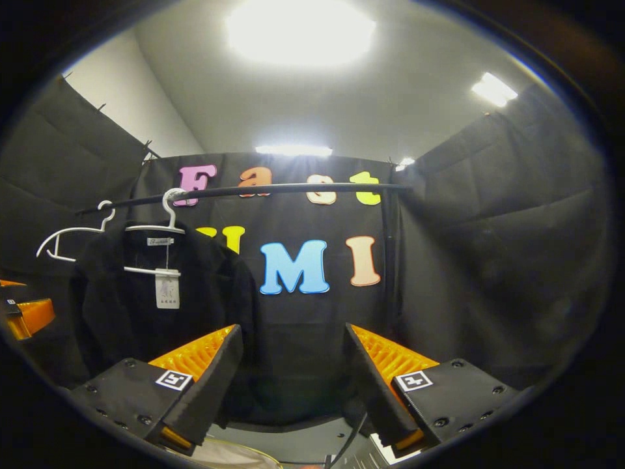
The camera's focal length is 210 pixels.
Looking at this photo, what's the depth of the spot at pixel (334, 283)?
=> 99.7 cm from the camera.
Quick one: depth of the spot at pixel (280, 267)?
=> The camera is 101.3 cm from the spot at pixel (280, 267).
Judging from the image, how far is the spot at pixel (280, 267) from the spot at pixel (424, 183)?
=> My estimate is 91.4 cm.
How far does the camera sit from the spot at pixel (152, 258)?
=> 31.6 cm or so.
